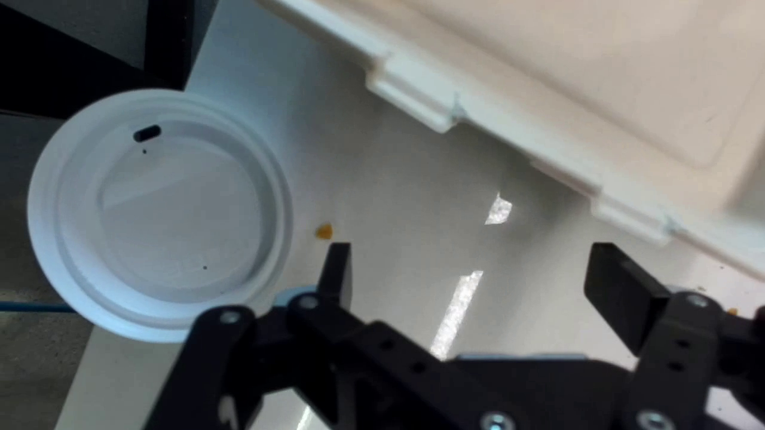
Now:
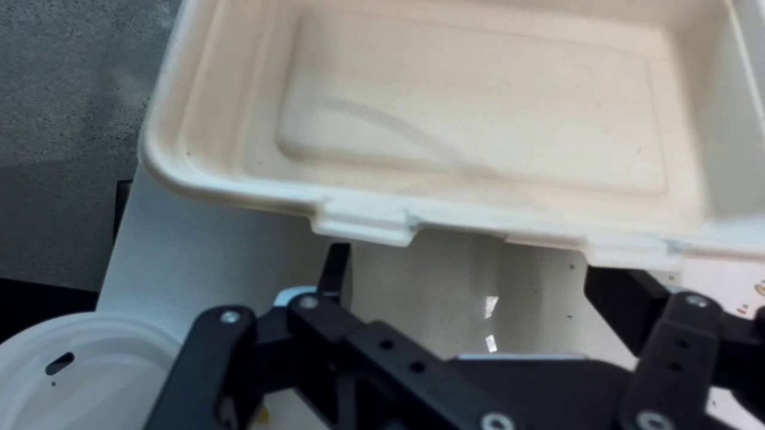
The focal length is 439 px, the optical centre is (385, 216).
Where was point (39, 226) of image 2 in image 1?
out of view
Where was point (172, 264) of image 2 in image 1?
[262, 63]
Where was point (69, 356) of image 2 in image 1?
[156, 129]
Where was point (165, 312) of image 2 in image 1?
[250, 111]
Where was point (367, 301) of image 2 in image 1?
[445, 154]
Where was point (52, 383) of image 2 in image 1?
[143, 151]
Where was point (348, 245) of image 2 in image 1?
moved
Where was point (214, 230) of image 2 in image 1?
[310, 38]
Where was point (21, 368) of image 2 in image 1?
[113, 129]
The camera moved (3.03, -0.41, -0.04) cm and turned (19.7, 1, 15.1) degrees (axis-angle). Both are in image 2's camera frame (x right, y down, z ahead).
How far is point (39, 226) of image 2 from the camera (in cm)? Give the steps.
Match in image 1: out of view, so can't triangulate
Depth: about 100.8 cm
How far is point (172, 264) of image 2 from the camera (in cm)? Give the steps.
Match in image 1: (262, 63)
Lens distortion: small
Without the rotation = (262, 63) rotated by (-19.7, -1, -15.1) degrees = (244, 254)
Disparity in x = 244 - 172 = 72 px
Pixels from centre = 244 - 385 = -141 px
Depth = (focal length * move right - pixels from centre * move ahead) / disparity = (439 * 3.03 - (-141) * (-0.04)) / 72 = (1330.17 - 5.64) / 72 = 1324.53 / 72 = 18.4 cm
